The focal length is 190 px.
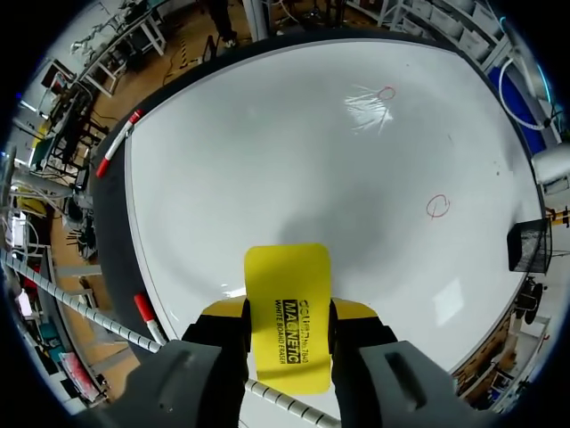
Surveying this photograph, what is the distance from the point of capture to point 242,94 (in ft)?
0.650

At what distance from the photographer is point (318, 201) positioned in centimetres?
17.4

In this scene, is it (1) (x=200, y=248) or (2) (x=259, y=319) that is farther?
(1) (x=200, y=248)

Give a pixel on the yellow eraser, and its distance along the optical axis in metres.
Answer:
(288,308), 0.092 metres

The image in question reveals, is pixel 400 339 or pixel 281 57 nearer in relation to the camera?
pixel 400 339

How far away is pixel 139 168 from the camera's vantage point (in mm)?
195

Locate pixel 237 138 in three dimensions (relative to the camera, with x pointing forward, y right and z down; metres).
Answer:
(0.189, -0.058, -0.088)

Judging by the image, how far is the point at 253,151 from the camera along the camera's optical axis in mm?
185

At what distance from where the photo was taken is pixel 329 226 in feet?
0.560

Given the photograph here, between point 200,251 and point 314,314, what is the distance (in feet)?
0.442

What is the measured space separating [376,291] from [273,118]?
0.212 metres

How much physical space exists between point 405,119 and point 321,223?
0.581 feet

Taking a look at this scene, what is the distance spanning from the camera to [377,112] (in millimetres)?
184

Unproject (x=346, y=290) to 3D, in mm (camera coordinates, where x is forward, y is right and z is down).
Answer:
(162, 54, 67)

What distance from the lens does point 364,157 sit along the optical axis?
17.7cm

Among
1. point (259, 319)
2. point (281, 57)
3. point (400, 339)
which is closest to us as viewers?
point (259, 319)

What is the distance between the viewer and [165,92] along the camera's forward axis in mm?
221

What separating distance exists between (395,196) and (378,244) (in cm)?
5.4
